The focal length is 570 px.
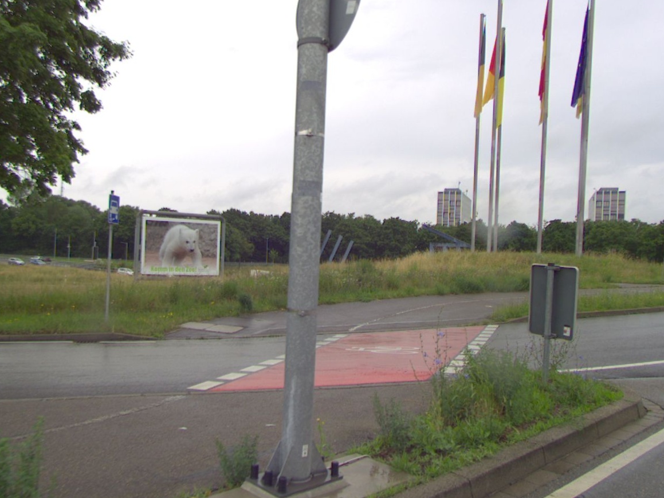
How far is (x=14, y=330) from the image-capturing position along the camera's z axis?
11.1m

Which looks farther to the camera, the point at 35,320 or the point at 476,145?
the point at 476,145

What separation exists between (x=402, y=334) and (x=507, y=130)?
3559cm

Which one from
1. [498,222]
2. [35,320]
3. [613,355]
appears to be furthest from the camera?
[498,222]

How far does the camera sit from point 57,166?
1410cm

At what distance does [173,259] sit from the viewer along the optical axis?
5103 cm

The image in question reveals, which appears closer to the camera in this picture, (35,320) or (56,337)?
(56,337)

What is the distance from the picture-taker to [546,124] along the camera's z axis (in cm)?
4184

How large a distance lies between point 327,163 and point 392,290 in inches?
700

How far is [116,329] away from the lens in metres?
11.7

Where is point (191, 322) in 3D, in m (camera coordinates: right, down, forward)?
(-3.50, 1.75, 13.85)

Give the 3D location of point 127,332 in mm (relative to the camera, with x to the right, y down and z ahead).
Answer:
(-4361, 1721, 11772)

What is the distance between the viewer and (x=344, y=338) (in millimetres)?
12097

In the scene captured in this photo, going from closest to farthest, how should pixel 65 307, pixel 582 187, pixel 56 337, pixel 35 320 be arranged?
pixel 56 337 < pixel 35 320 < pixel 65 307 < pixel 582 187

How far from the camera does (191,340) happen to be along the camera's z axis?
38.7 feet

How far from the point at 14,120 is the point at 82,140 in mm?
4525

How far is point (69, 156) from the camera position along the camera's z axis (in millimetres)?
15608

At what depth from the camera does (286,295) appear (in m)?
18.6

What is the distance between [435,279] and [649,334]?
11645 mm

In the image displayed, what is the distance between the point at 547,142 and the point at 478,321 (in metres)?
38.3

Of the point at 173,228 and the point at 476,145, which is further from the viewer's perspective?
the point at 173,228

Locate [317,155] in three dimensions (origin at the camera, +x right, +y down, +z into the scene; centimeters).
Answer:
(-9, -51, 326)

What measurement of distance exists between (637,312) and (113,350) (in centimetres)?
1572
